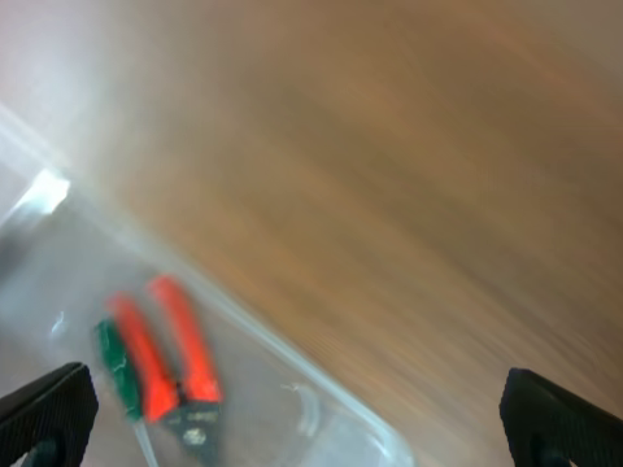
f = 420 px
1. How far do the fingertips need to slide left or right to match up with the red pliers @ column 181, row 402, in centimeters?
Maybe 8.4cm left.
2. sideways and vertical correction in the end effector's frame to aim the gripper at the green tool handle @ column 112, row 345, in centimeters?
The gripper should go 13.2cm left and 12.5cm down.
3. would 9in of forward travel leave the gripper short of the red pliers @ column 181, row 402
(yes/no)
No
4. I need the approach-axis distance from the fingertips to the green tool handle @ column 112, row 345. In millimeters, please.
Estimated 164mm.
